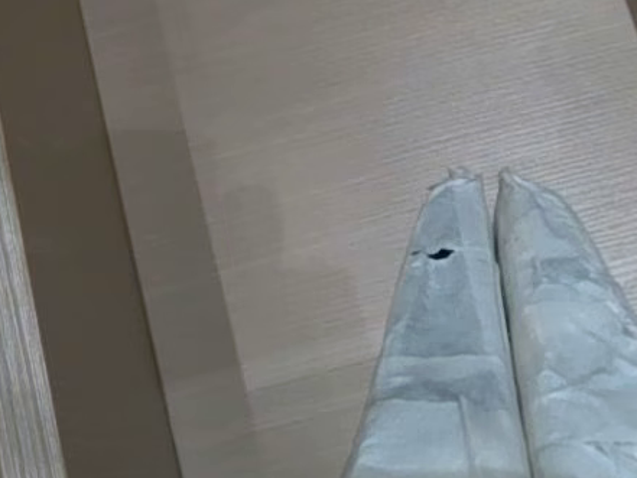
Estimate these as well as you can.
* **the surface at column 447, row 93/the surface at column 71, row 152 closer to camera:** surface at column 71, row 152
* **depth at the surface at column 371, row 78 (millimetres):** 398
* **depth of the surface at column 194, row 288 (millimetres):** 380
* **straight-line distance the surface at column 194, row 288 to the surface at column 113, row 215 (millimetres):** 42
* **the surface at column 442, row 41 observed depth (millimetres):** 400
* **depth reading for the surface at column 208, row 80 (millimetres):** 404
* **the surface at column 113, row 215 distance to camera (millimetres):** 372
